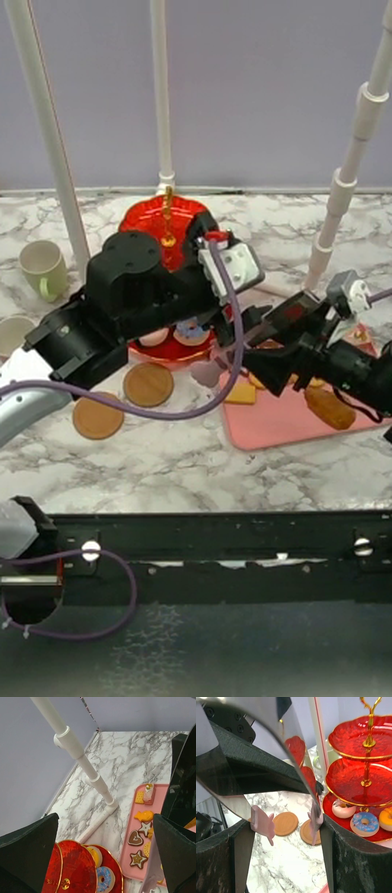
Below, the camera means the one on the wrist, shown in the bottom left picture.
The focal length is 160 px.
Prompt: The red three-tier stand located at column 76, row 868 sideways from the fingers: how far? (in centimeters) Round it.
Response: My estimate is 8 centimeters to the left.

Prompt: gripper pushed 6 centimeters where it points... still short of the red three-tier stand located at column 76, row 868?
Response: no

